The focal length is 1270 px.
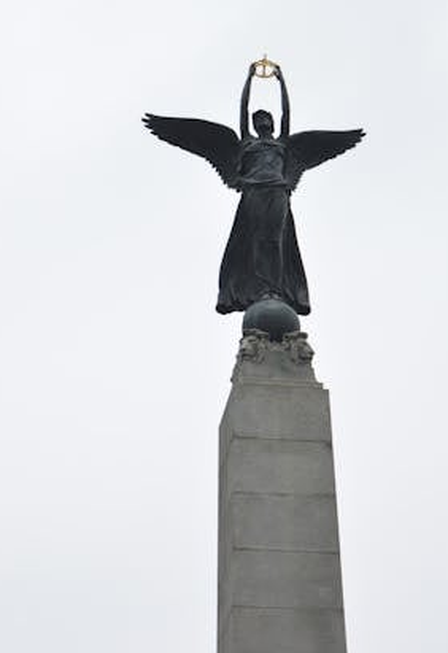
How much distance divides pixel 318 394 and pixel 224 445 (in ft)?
6.02

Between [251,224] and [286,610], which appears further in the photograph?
[251,224]

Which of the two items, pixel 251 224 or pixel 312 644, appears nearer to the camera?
pixel 312 644

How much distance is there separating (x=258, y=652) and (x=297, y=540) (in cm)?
183

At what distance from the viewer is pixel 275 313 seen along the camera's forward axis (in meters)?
21.8

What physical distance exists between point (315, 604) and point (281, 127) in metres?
9.19

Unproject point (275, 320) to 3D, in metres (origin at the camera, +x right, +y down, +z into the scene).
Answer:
(0.88, -0.11, 21.78)

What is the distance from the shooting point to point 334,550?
1979 cm

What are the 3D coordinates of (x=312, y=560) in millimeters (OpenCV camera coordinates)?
(1355, 3586, 19628)

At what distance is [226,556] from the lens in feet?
67.0

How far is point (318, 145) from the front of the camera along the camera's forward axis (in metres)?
24.4

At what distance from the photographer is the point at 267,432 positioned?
67.5 feet

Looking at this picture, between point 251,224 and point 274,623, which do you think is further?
point 251,224

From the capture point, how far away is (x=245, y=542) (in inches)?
774

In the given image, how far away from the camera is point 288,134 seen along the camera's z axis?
23971 mm

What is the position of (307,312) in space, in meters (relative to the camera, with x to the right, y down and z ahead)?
(1.51, -0.26, 23.06)

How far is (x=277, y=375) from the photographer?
21276 millimetres

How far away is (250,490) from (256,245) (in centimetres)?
489

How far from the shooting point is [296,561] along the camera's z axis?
64.3 ft

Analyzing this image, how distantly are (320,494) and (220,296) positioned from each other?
4.55 meters

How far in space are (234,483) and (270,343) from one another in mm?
2733
